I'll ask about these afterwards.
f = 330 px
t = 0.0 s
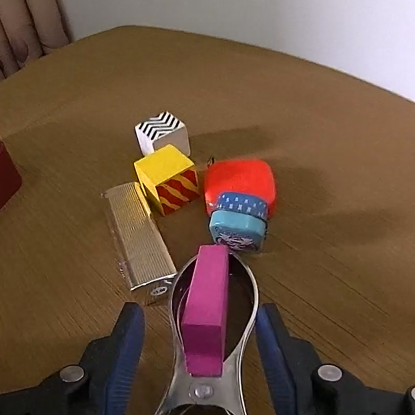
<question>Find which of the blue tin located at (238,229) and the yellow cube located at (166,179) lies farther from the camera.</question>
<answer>the yellow cube</answer>
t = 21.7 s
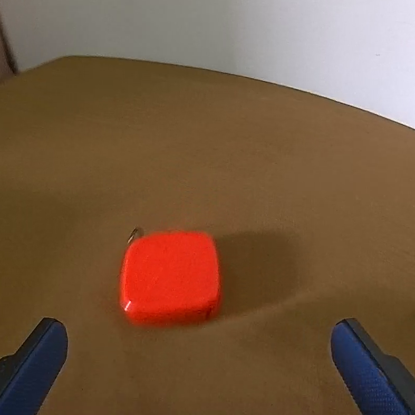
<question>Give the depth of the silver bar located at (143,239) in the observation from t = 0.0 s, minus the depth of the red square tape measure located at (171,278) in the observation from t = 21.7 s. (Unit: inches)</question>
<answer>1.7 in</answer>
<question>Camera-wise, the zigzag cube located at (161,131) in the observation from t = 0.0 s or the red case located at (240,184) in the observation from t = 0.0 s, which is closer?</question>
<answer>the red case</answer>
